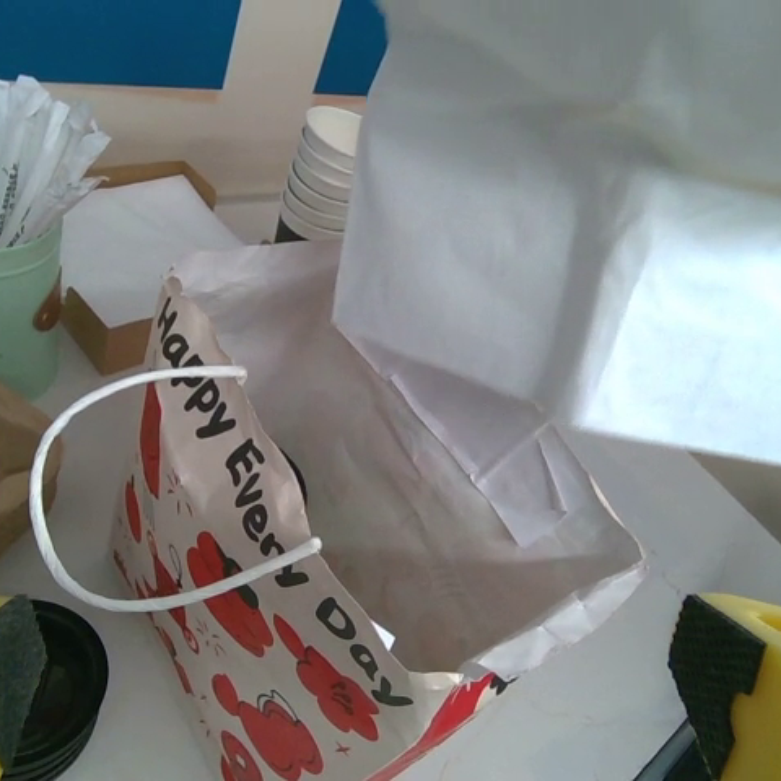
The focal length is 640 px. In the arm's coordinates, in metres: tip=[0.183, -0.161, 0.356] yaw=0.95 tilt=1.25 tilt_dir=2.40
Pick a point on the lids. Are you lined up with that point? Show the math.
Lids: at (65, 702)
Spot straight below the gripper: below the picture
Gap right in the picture ≈ -0.057 m
Gap up in the picture ≈ 0.083 m
Picture right, in the arm's axes = (cos(yaw), sin(yaw)) = (cos(0.95), sin(0.95)) = (0.582, 0.813)
Picture up, in the arm's axes = (-sin(yaw), cos(yaw)) = (-0.813, 0.582)
Move = gap right × picture right + gap up × picture up = -0.057 × (0.582, 0.813) + 0.083 × (-0.813, 0.582) = (-0.101, 0.002) m
Target = tip + move = (0.183, -0.161) + (-0.101, 0.002) = (0.082, -0.159) m
Length of the move = √((-0.101)² + 0.002²) = 0.101 m
Lined up (within 0.02 m)? 0.101 ≥ 0.02, so no
